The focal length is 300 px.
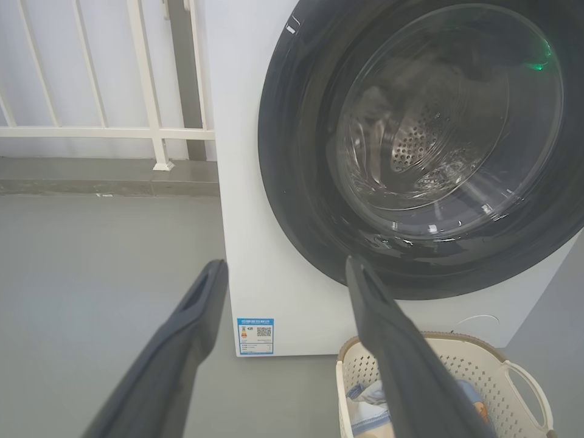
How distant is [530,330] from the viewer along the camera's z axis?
0.682m

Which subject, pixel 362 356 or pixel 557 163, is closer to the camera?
pixel 557 163

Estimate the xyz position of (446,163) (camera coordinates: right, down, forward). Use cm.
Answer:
(22.9, -8.3, 44.3)

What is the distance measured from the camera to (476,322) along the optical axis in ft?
1.880

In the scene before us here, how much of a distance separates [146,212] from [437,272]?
876 mm

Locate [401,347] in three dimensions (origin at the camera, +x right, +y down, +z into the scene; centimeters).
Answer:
(2.6, 3.0, 7.1)

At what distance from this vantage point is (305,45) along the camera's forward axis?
284 mm

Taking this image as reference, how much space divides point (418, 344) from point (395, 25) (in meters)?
0.341

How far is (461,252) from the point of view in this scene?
43.6 centimetres

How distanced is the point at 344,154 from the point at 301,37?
0.157 meters

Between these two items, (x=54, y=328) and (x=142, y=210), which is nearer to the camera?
(x=54, y=328)

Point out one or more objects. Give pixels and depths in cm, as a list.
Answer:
- white railing (59, 130): 94.6 cm

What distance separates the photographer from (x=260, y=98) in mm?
329

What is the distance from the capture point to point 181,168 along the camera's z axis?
1.047 metres

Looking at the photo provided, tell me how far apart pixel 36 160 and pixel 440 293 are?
1.329 m

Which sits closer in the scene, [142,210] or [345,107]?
[345,107]

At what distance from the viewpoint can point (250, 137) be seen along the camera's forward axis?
351mm

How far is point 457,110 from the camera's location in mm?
398
